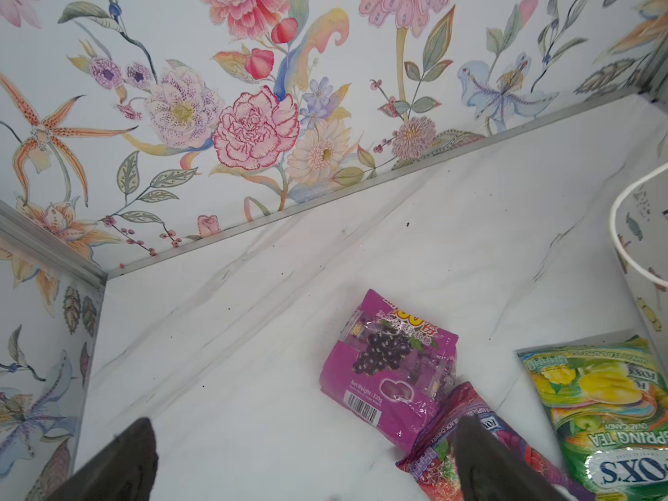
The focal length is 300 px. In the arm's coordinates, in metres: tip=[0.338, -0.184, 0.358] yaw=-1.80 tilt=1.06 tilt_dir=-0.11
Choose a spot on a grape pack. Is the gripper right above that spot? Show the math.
Grape pack: pixel (388, 369)
Going straight down, the gripper lands at: (365, 465)
Offset right in the picture ≈ 0.042 m
Offset up in the picture ≈ 0.092 m
Picture right, in the arm's axes = (cos(yaw), sin(yaw)) = (cos(-1.80), sin(-1.80)) = (-0.227, -0.974)
Picture up, in the arm's axes = (-sin(yaw), cos(yaw)) = (0.974, -0.227)
Move = offset right × picture right + offset up × picture up = 0.042 × (-0.227, -0.974) + 0.092 × (0.974, -0.227) = (0.080, -0.062) m
Goal = tip + move = (0.338, -0.184) + (0.080, -0.062) = (0.418, -0.246) m
Distance to move = √(0.080² + (-0.062)²) = 0.101 m
Lined up (within 0.02 m)? 0.101 ≥ 0.02, so no
